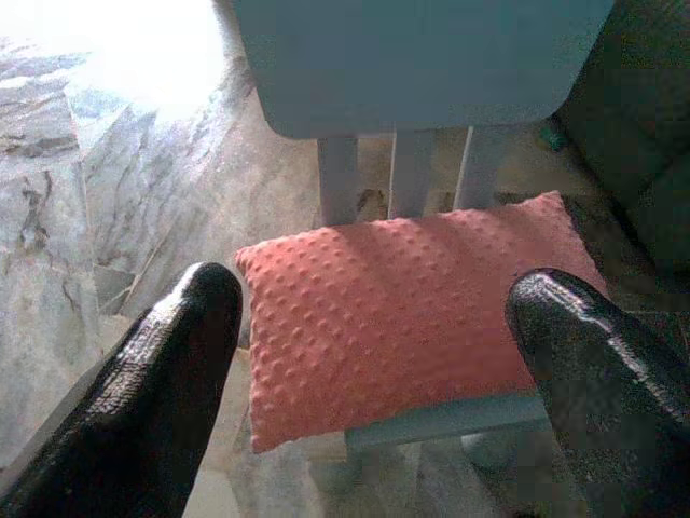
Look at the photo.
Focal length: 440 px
How far from the camera would you say pixel [18, 363] is? Answer in centimetres. Leave out the unit.
Answer:
84.1
i need the depth for pixel [497, 149]
Answer in centimetres. Leave out the unit.
Answer:
54.1
the depth at pixel [217, 231]? Answer in centimetres. Leave out the unit.
Answer:
100.7
What's the depth to pixel [203, 63]? Answer in centimetres. Leave out the unit.
Answer:
136.2
Give me the range from the camera to pixel [136, 75]. Answer in centimetres. Leave out the unit.
Answer:
133.0
Report the depth value at pixel [66, 171]. Answer in centimetres. Leave out the unit.
Answer:
111.5
At what distance from the camera does pixel [58, 101] appear? Answer in centimetres. Leave out the unit.
Answer:
126.4
How far from pixel [136, 75] is pixel [497, 149]? Answer in centimetres. Leave out the unit.
Answer:
121.5
